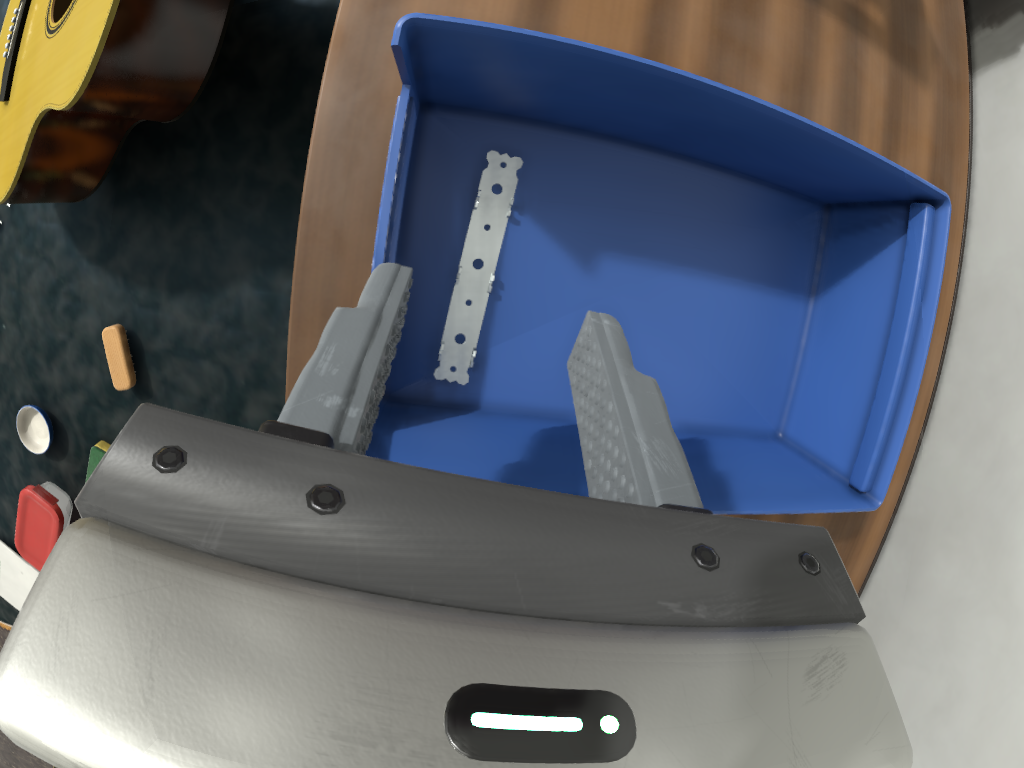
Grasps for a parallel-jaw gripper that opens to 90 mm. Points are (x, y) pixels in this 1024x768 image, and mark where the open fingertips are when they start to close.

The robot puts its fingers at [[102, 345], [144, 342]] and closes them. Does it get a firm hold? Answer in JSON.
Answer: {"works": true}

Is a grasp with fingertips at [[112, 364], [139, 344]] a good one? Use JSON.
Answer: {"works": true}

